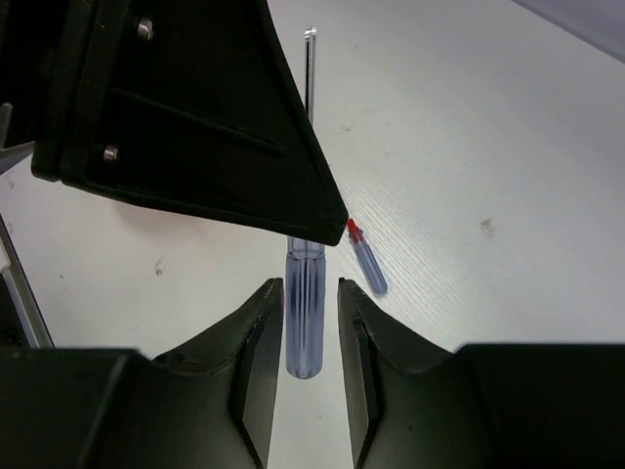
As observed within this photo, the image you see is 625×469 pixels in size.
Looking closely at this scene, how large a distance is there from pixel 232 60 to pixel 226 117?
0.015 meters

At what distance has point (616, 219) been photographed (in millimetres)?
365

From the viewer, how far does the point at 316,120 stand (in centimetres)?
47.3

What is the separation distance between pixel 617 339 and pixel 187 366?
0.394m

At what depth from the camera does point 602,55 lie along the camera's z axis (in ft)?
1.435

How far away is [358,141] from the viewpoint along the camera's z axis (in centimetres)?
45.1

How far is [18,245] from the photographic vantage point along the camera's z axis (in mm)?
481

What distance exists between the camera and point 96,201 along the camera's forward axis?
0.486m

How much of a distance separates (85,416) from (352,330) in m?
0.069

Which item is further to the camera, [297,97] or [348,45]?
[348,45]

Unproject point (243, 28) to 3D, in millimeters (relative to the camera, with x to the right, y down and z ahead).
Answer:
(-17, -52, 97)

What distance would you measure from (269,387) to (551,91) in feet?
1.574

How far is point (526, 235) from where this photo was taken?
0.375 m

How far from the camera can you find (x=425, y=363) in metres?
0.065

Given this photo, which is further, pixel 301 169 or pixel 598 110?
pixel 598 110

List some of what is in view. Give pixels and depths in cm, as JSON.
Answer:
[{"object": "blue handle", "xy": [305, 323], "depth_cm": 15.2}]

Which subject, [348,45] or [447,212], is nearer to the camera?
[447,212]

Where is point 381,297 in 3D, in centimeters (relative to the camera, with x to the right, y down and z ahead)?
(7.1, 6.3, 37.7)
